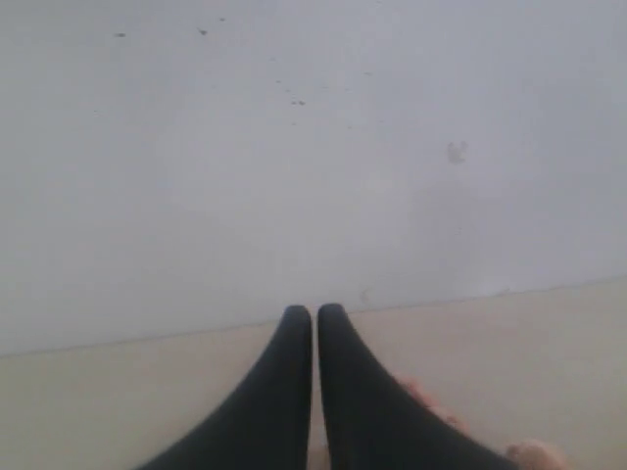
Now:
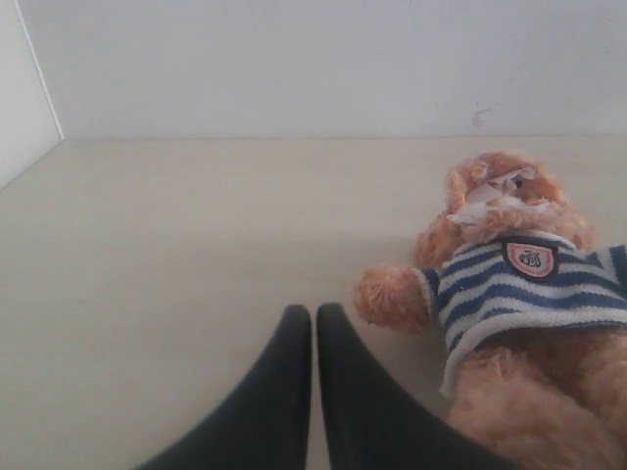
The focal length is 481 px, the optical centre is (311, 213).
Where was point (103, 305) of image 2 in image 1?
out of view
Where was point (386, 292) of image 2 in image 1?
out of view
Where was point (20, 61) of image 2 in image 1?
out of view
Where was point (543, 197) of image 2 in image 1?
hidden
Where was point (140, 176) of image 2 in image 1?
[34, 407]
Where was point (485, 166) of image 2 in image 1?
hidden
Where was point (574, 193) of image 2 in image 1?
[450, 366]
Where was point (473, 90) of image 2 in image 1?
[353, 270]
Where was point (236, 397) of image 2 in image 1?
on the gripper
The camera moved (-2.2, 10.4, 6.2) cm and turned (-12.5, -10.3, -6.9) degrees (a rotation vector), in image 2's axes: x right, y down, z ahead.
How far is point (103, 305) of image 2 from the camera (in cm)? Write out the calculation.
Match in image 1: out of view, so can't triangulate
Depth by eye ≈ 40.1 cm
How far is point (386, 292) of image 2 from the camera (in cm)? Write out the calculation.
Match in image 1: out of view, so can't triangulate
Depth by eye ≈ 30.9 cm
